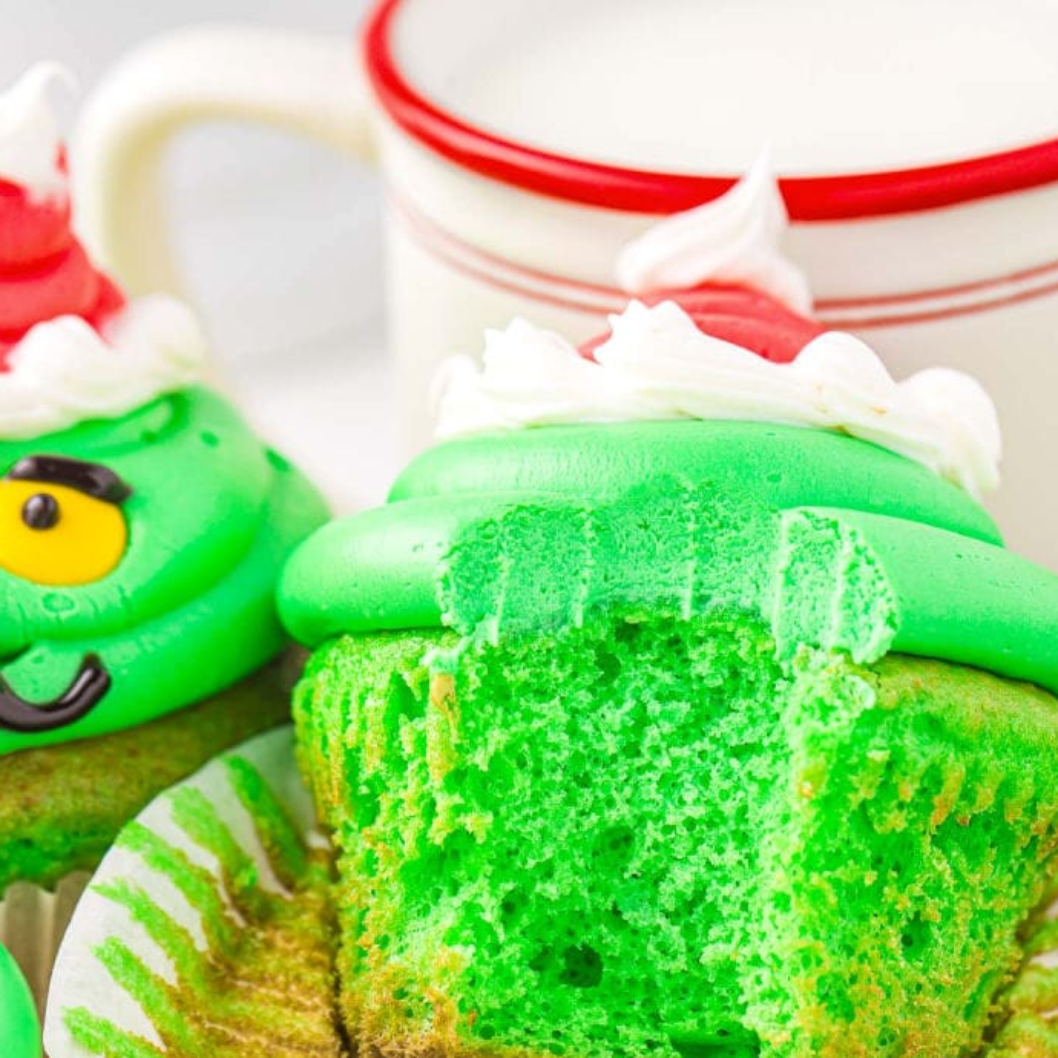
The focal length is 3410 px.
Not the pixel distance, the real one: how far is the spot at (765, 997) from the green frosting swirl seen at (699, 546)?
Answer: 39 millimeters
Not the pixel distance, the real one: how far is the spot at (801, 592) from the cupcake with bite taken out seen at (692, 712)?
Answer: 16 millimeters
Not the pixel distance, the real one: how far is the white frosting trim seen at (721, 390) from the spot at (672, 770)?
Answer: 33 millimeters
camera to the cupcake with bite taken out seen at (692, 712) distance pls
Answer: 291 millimeters
